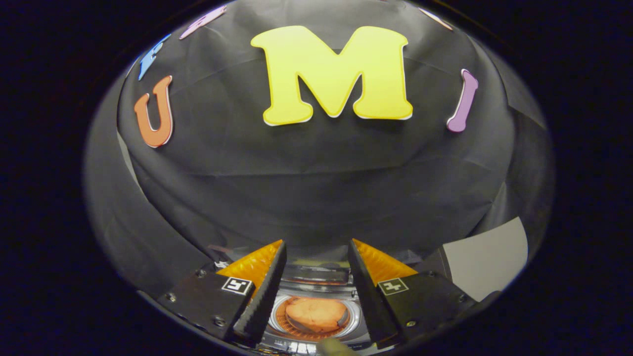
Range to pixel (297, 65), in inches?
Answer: 10.2
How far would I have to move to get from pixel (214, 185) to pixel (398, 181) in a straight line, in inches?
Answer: 26.1
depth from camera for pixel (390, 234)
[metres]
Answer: 0.718
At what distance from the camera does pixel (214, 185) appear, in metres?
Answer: 0.500
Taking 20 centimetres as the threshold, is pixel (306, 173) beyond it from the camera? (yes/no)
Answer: yes
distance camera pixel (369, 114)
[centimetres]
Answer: 33.6
